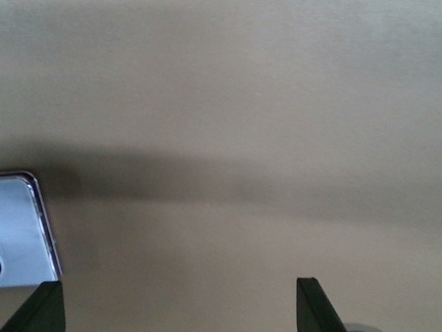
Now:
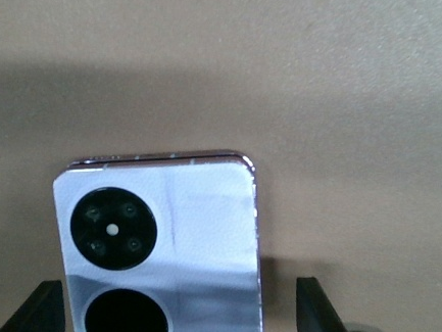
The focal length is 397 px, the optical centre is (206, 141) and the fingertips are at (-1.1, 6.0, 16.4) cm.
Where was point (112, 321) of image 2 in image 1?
out of view
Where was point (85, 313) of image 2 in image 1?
out of view
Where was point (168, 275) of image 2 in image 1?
out of view
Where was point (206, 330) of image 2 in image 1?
[21, 263]
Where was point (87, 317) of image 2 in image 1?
out of view
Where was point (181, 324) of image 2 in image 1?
[7, 261]
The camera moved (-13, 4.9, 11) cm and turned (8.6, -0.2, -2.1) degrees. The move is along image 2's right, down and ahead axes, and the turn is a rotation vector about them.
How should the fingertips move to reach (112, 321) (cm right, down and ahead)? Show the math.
In image 1: out of view, so can't triangulate
Depth by eye ≈ 14.5 cm
Right of the camera = (x − centre x) × depth ÷ focal length = (112 − 206) × 14.5 ÷ 397 = -3.4 cm
Down from the camera = (y − centre y) × depth ÷ focal length = (321 − 141) × 14.5 ÷ 397 = 6.6 cm
Offset = (right, down, depth) − fingertips = (-3.4, 6.6, 14.5) − (-1.1, 6.0, 16.4) = (-2.3, 0.6, -1.9) cm
Would the fingertips close on that exact spot? maybe
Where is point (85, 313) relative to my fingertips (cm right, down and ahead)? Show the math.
In image 1: out of view, so can't triangulate
Depth by eye ≈ 14.5 cm
Right of the camera = (x − centre x) × depth ÷ focal length = (85 − 206) × 14.5 ÷ 397 = -4.4 cm
Down from the camera = (y − centre y) × depth ÷ focal length = (313 − 141) × 14.5 ÷ 397 = 6.3 cm
Offset = (right, down, depth) − fingertips = (-4.4, 6.3, 14.5) − (-1.1, 6.0, 16.4) = (-3.3, 0.3, -1.9) cm
Would the fingertips close on that exact spot? maybe
